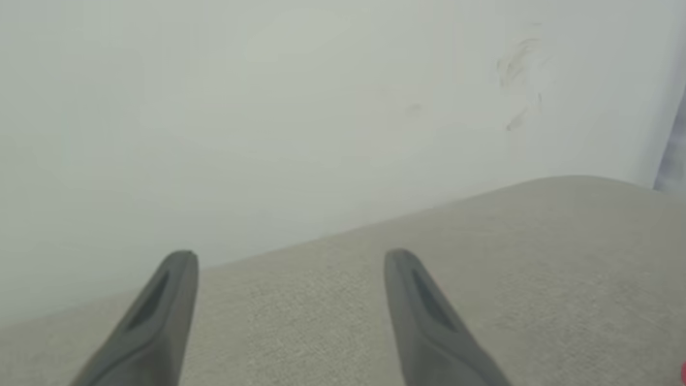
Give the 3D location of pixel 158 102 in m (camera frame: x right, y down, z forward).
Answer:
(-0.187, -0.092, 0.476)

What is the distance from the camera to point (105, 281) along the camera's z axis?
49.2cm

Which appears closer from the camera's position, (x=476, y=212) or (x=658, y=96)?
(x=476, y=212)

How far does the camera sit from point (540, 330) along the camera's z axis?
0.306 m

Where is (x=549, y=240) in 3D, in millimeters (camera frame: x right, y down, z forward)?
(181, 41, 431)

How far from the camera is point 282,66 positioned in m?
0.539

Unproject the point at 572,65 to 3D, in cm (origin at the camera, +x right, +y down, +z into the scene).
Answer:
(36.4, -20.3, 80.2)

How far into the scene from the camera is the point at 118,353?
0.071m

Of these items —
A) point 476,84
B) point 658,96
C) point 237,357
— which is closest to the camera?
point 237,357

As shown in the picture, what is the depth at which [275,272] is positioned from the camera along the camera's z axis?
385 millimetres

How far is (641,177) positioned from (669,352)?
0.858 metres

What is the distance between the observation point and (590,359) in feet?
0.924

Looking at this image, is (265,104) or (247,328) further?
(265,104)

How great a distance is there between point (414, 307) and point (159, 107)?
1.480ft

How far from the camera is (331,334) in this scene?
11.79 inches

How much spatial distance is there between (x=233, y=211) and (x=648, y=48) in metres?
0.798

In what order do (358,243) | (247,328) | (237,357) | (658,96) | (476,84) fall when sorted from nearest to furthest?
(237,357) < (247,328) < (358,243) < (476,84) < (658,96)

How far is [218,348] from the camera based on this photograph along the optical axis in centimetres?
28.6

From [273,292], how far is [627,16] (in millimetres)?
800

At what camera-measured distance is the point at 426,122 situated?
678 mm

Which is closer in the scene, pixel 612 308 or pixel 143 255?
pixel 612 308

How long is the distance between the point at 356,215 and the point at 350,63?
0.653ft

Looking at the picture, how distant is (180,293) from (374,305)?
0.256 meters
